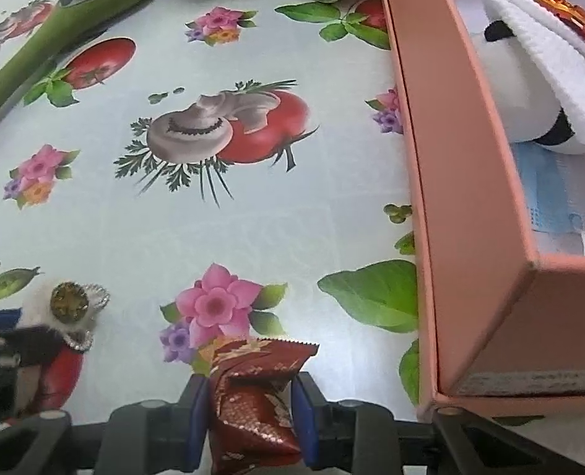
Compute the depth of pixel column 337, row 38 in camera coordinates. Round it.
32 cm
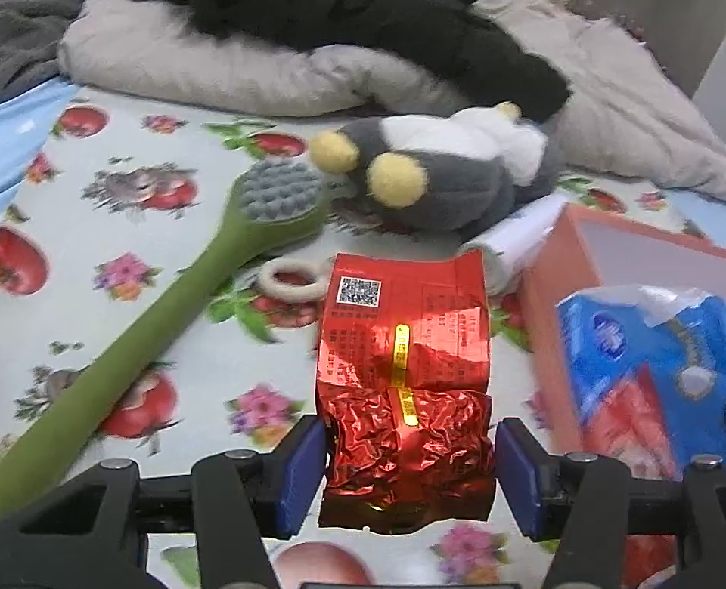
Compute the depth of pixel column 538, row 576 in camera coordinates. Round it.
35 cm
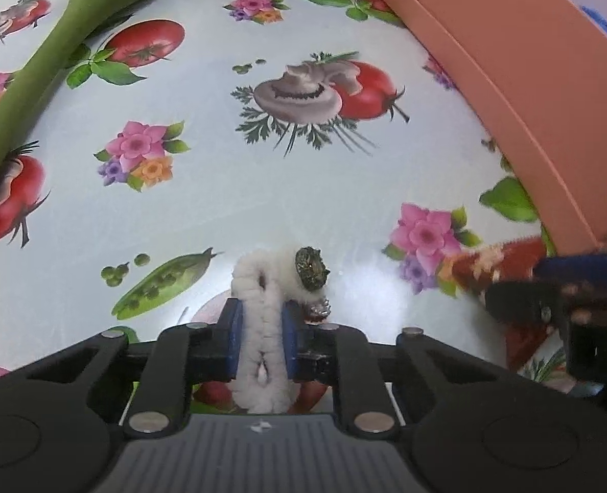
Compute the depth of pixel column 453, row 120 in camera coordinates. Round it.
25 cm
